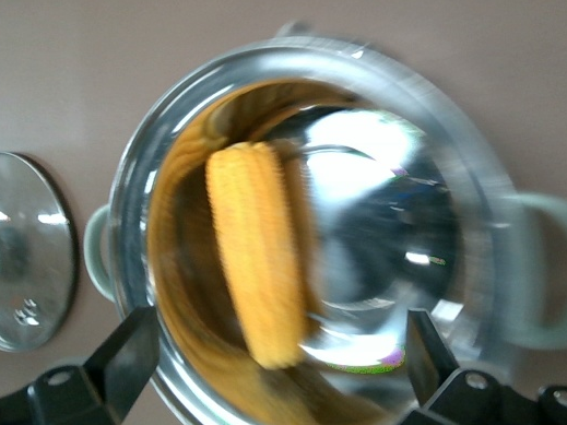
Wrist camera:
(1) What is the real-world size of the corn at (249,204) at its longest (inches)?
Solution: Roughly 6.0 inches at its longest.
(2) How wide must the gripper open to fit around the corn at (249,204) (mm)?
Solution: Best guess: 50 millimeters.
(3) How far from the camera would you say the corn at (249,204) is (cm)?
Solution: It's 27.8 centimeters away.
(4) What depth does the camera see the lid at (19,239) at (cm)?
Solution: I'd say 50.4 centimeters.
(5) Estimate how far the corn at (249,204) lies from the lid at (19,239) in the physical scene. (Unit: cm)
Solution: Just about 39.2 centimeters.
